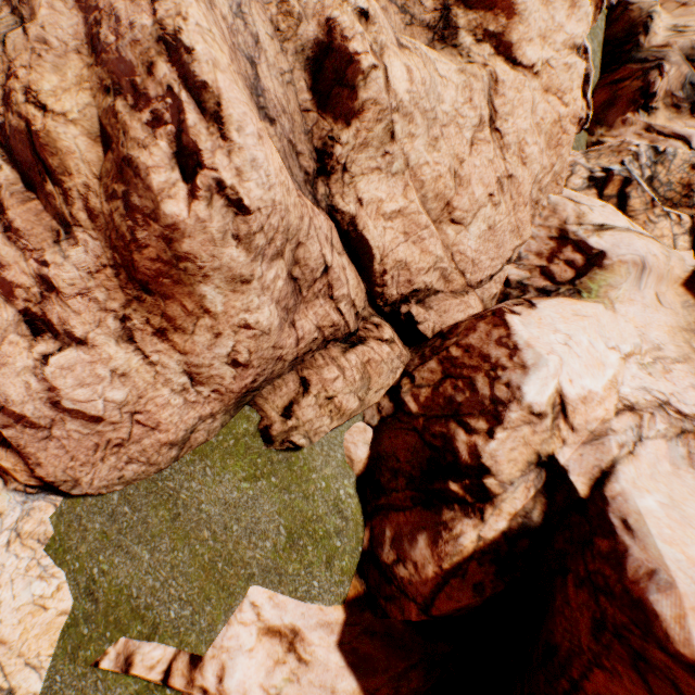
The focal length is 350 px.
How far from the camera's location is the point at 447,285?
723 cm

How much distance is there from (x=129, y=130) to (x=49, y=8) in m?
2.01

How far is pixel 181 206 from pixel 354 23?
143 inches

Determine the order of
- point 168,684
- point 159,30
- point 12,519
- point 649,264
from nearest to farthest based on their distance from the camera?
1. point 159,30
2. point 168,684
3. point 12,519
4. point 649,264

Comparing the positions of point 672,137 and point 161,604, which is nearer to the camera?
point 161,604

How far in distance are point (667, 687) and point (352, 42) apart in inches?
319

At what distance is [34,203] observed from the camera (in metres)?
4.50

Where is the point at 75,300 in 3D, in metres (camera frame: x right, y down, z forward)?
(-3.59, -0.62, 4.59)

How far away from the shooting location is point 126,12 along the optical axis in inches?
152

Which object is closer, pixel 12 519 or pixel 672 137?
pixel 12 519

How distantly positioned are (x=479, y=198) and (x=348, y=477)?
591 centimetres

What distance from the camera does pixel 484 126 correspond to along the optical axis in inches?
256

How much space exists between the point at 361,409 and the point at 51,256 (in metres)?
5.17

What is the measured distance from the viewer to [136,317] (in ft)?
15.6

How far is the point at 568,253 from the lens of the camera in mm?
7348

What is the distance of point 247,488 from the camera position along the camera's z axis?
19.6 feet

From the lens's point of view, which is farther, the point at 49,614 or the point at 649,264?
the point at 649,264

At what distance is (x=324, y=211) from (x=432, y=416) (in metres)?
3.92

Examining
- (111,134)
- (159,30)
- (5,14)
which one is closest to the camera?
(159,30)

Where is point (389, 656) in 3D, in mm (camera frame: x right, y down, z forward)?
(675, 4991, 5613)

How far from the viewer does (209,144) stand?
3883mm

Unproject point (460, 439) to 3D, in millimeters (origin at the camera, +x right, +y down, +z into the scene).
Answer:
(1749, 1414, 5355)

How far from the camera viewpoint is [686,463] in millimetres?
5473
